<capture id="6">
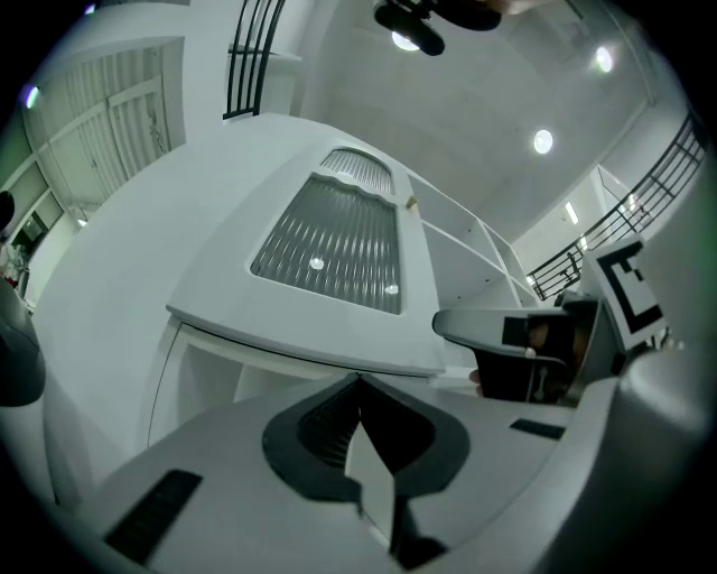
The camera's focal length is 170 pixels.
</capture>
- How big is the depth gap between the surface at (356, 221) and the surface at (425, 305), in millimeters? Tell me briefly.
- The surface at (356, 221) is 48 mm farther back.
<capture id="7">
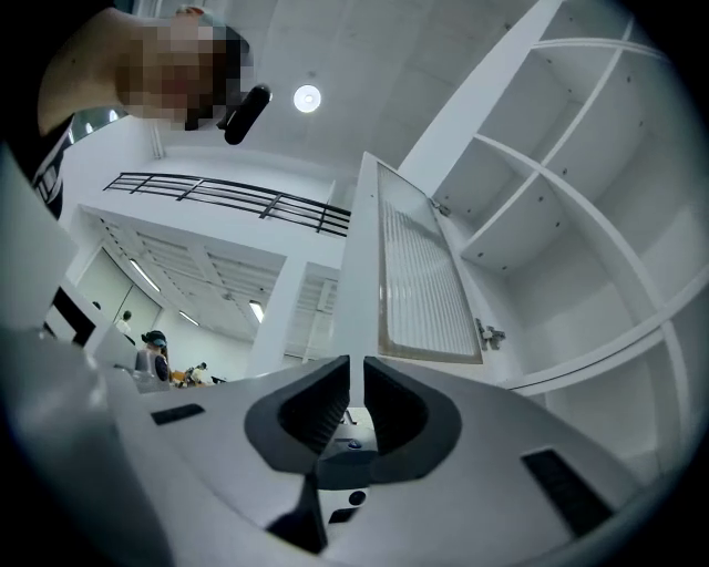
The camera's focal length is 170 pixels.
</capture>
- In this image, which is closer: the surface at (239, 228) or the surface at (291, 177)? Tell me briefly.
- Looks like the surface at (239, 228).
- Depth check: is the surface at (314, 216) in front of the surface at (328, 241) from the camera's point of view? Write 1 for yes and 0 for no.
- 0
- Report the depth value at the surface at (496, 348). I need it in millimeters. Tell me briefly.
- Estimated at 241 mm.
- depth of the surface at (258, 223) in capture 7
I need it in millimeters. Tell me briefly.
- Looks like 1780 mm.
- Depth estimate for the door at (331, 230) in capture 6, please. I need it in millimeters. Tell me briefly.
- Around 223 mm.
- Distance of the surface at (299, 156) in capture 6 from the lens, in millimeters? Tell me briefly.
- It's 294 mm away.
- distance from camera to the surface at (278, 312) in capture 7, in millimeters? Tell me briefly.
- Roughly 1301 mm.
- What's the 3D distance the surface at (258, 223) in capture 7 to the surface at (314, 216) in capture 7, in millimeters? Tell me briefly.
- That's roughly 954 mm.
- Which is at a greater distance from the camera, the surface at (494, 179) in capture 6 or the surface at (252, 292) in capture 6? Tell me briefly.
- The surface at (494, 179) in capture 6 is further away.
